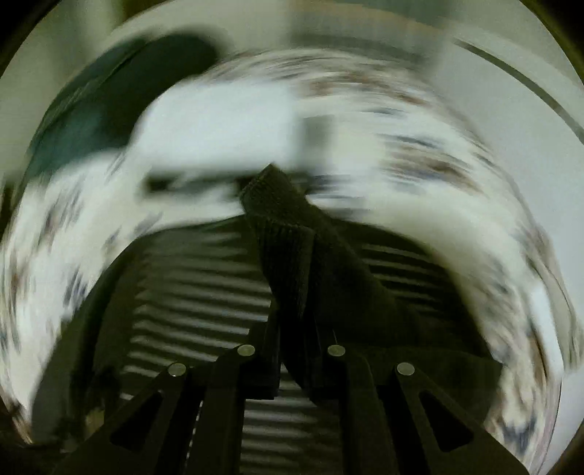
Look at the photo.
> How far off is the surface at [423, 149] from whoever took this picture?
0.405 metres
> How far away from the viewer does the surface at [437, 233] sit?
0.320 metres
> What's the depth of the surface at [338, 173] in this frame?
0.373 metres
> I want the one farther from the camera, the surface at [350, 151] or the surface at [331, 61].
the surface at [331, 61]
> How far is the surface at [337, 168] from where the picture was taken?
0.378 metres
